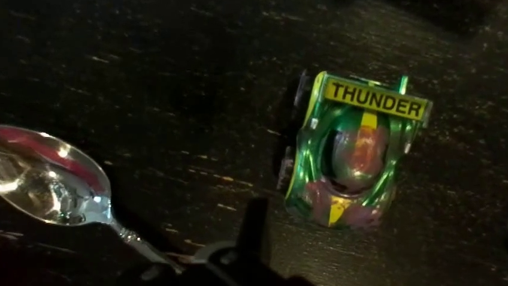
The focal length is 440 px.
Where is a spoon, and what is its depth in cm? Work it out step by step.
Location: (41, 175)
Edge pixels: (55, 224), (89, 157)
Span in pixels = √((89 - 55)² + (224 - 157)²) = 75 px
Actual span ≈ 3.9 cm
Distance from the camera = focal length · actual span / span in pixels = 440 · 3.9 / 75 = 22.9 cm
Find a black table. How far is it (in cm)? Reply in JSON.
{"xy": [161, 62], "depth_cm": 23.1}
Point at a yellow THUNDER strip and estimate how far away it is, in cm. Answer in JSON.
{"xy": [375, 99], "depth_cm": 19.9}
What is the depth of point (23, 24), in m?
0.22
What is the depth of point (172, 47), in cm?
23.1
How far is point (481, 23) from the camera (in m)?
0.24
